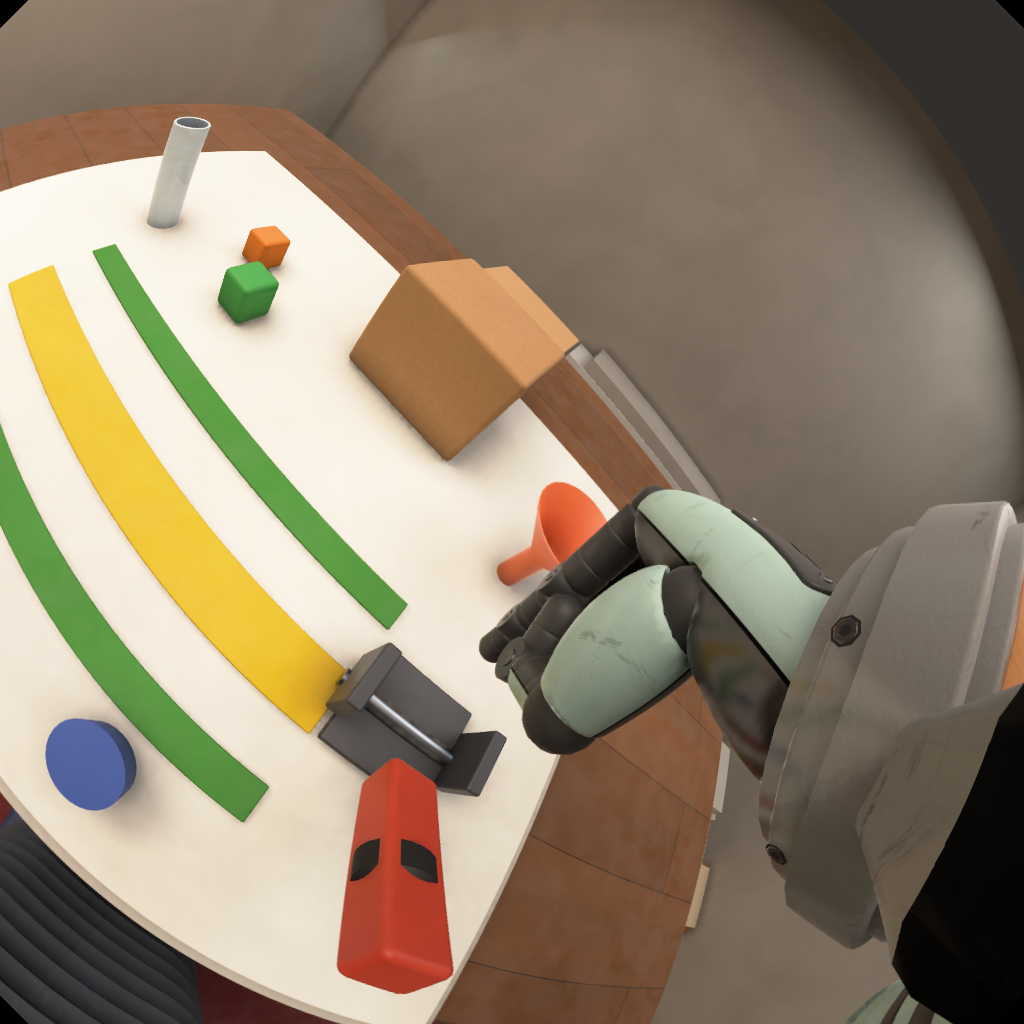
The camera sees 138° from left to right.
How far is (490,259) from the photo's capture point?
165.2 cm

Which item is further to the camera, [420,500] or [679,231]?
[679,231]

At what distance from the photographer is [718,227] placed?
4.048 feet

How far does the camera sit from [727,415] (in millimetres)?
1642

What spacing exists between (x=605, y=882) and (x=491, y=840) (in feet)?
0.630

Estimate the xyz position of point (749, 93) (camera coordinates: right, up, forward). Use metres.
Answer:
(0.888, 1.565, 0.842)

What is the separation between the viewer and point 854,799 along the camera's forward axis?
2.3 centimetres

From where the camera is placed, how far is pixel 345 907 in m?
0.109

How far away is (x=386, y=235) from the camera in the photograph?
62.6 cm

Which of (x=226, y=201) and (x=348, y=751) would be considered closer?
(x=348, y=751)

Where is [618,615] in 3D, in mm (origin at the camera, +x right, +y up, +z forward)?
(20, -19, 76)

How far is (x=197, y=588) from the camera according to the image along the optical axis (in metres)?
0.222

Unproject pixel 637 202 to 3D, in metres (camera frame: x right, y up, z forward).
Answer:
(0.489, 1.206, 1.298)

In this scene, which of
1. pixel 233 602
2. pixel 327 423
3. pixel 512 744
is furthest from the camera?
pixel 327 423

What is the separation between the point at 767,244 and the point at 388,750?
184.5 centimetres

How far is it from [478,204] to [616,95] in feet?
2.545

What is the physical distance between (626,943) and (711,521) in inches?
21.51

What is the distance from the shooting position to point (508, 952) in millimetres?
232

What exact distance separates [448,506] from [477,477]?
2.44 inches

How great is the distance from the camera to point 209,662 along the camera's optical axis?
0.210 metres

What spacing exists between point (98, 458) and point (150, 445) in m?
0.044

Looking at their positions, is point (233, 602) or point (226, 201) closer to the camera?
point (233, 602)

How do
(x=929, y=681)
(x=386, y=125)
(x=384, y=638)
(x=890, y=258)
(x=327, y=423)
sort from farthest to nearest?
(x=386, y=125), (x=890, y=258), (x=327, y=423), (x=384, y=638), (x=929, y=681)
